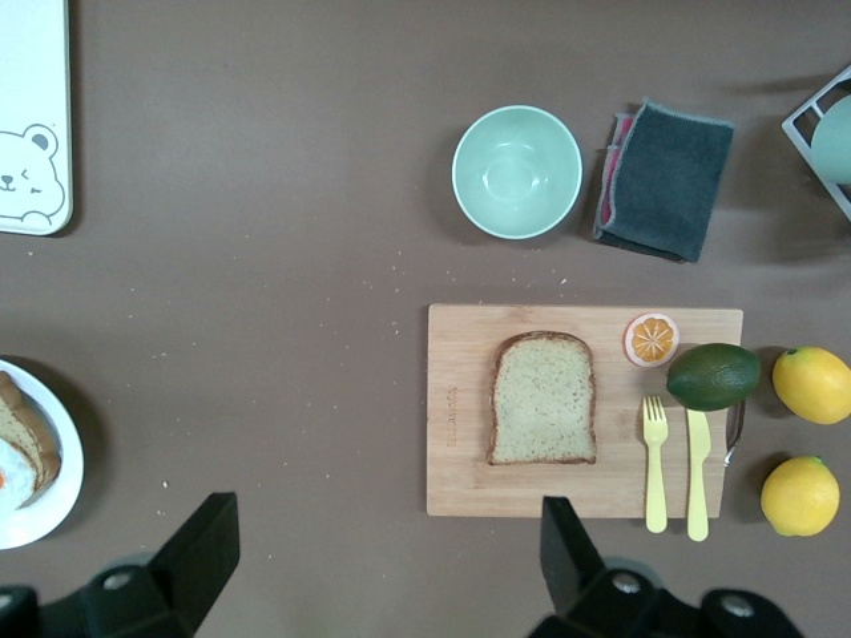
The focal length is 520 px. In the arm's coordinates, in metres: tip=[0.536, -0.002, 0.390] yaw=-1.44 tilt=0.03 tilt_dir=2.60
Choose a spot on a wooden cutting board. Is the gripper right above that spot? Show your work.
Wooden cutting board: pixel (466, 485)
Going straight down, the gripper lands at: (422, 324)
Error right in the image ≈ 0.045 m
Error up in the image ≈ -0.179 m
Image right, in the arm's axes = (cos(yaw), sin(yaw)) = (cos(-1.44), sin(-1.44)) = (0.130, -0.991)
Image up, in the arm's axes = (-sin(yaw), cos(yaw)) = (0.991, 0.130)
Move = error right · image right + error up · image up = 0.045 · (0.130, -0.991) + (-0.179) · (0.991, 0.130) = (-0.172, -0.068) m
Target = tip + move = (0.536, -0.002) + (-0.172, -0.068) = (0.364, -0.070) m
Distance to move = √((-0.172)² + (-0.068)²) = 0.185 m
Lined up (within 0.02 m)? 0.185 ≥ 0.02, so no
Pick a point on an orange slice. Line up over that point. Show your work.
Orange slice: pixel (652, 339)
Going straight down, the gripper lands at: (422, 324)
Error right in the image ≈ 0.238 m
Error up in the image ≈ -0.015 m
Image right, in the arm's axes = (cos(yaw), sin(yaw)) = (cos(-1.44), sin(-1.44)) = (0.130, -0.991)
Image up, in the arm's axes = (-sin(yaw), cos(yaw)) = (0.991, 0.130)
Move = error right · image right + error up · image up = 0.238 · (0.130, -0.991) + (-0.015) · (0.991, 0.130) = (0.016, -0.238) m
Target = tip + move = (0.536, -0.002) + (0.016, -0.238) = (0.552, -0.240) m
Distance to move = √(0.016² + (-0.238)²) = 0.239 m
Lined up already (within 0.02 m)? 0.239 ≥ 0.02, so no
